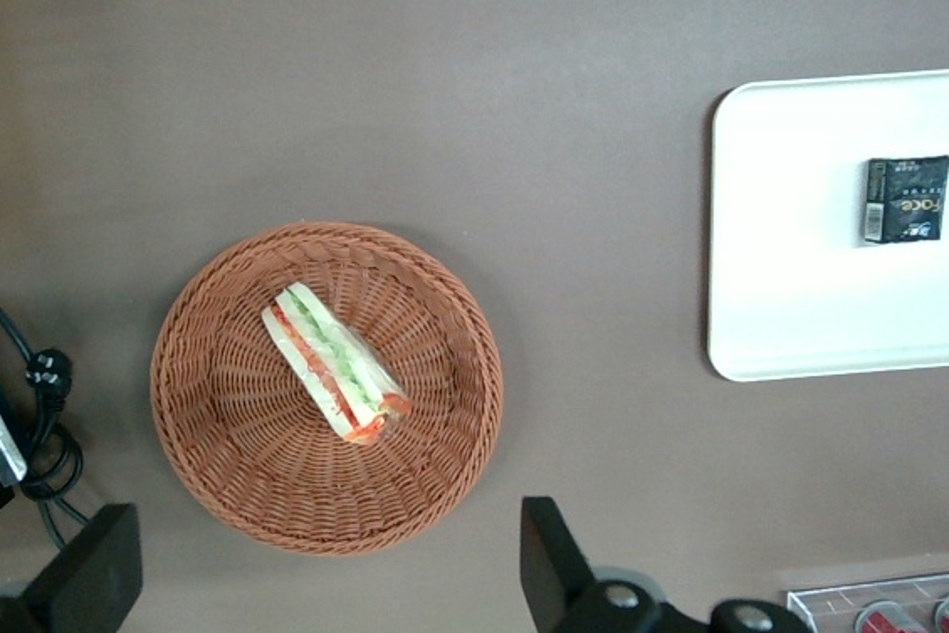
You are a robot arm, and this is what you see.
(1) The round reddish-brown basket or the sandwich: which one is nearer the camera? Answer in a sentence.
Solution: Of the round reddish-brown basket and the sandwich, the one in front from the camera's view is the sandwich.
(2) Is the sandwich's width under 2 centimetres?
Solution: no
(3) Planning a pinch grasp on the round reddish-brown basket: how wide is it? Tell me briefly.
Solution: The round reddish-brown basket has a width of 29.3 centimetres.
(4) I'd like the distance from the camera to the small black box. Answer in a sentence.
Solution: Along the camera's viewing axis, the small black box is 54.9 centimetres out.
